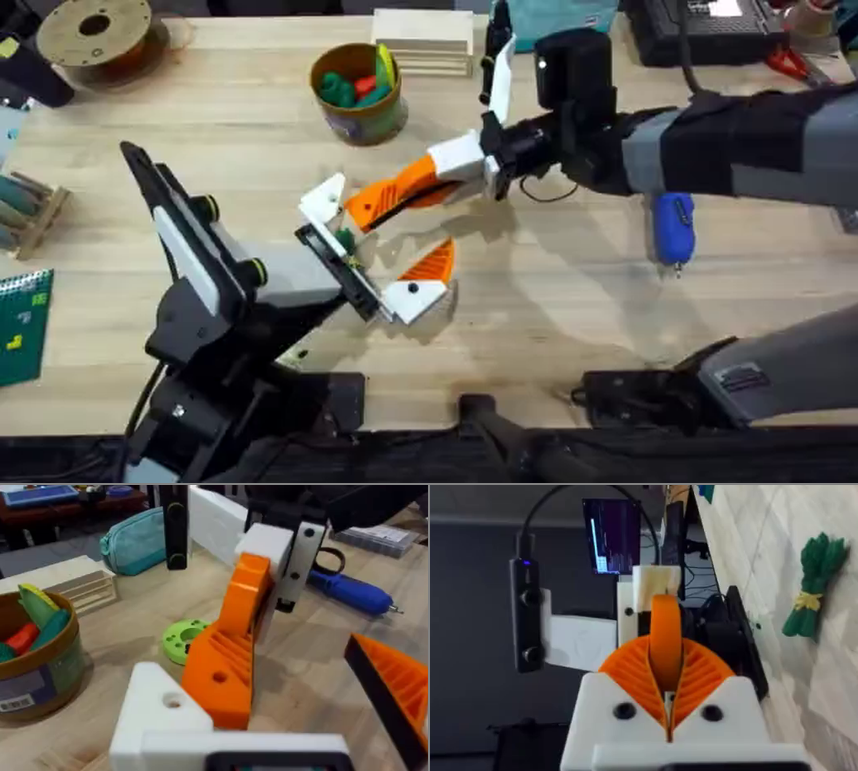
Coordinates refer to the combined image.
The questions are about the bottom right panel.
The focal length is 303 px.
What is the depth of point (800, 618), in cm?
30.0
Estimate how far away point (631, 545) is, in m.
1.994
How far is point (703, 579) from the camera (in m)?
2.451
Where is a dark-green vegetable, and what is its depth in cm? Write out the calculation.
Location: (815, 583)
Edges: (792, 636), (830, 538)
Apparent span = √((830 − 792)² + (636 − 538)²) = 105 px
Physical span ≈ 9.9 cm
Distance = focal length × physical span / apparent span = 303 × 9.9 / 105 = 28.6 cm
